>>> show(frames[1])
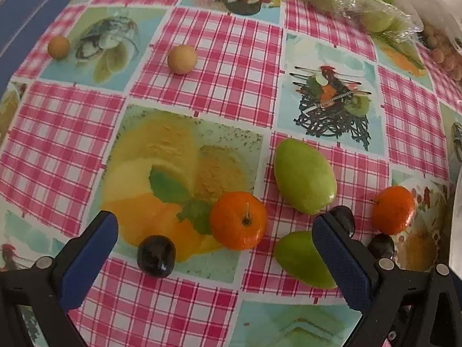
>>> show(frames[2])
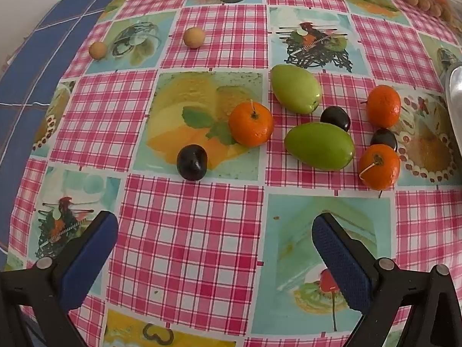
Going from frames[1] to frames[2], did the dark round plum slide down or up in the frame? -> up
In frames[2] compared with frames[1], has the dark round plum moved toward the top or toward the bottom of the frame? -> toward the top
